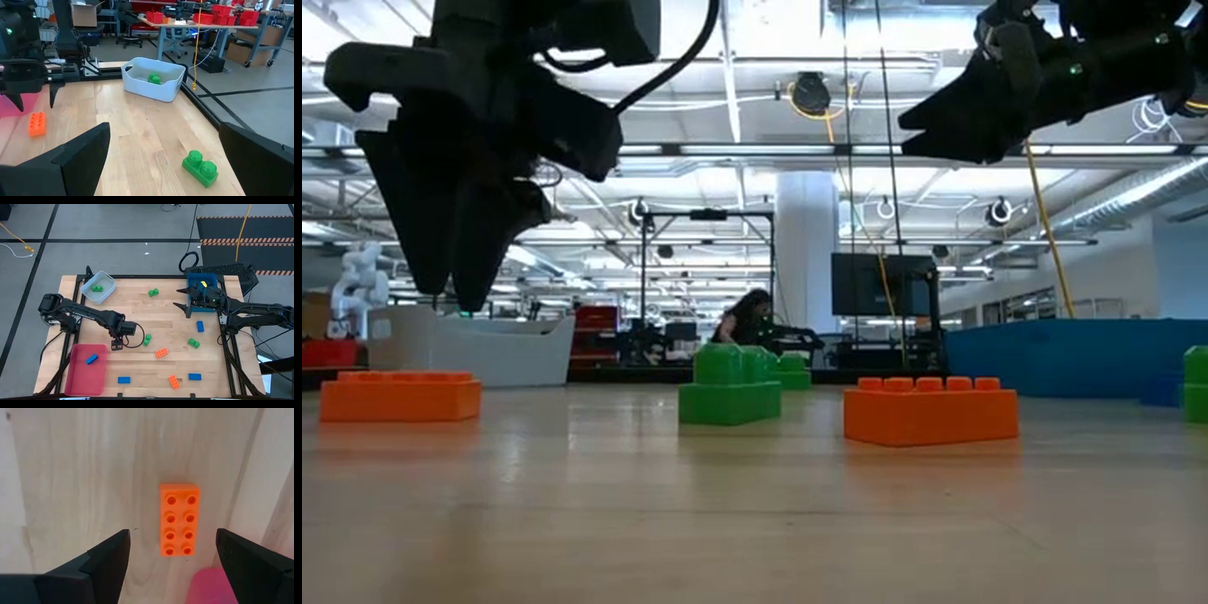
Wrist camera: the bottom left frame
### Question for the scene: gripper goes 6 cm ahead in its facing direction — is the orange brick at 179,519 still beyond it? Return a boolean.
false

